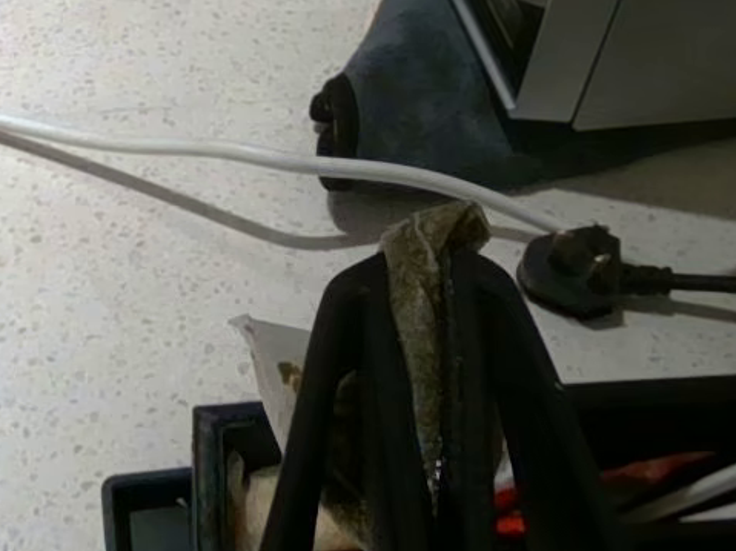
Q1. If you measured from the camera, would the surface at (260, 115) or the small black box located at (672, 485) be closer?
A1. The small black box located at (672, 485).

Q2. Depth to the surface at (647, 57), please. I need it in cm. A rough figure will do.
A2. Approximately 40 cm.

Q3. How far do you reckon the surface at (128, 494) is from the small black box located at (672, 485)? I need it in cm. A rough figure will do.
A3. Approximately 16 cm.

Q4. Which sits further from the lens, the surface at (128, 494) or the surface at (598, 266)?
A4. The surface at (598, 266).

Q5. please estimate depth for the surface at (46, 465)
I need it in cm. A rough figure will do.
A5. Approximately 32 cm.

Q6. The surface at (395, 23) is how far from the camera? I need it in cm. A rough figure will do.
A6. Approximately 42 cm.

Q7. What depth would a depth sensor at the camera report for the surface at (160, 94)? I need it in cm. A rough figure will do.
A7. Approximately 44 cm.

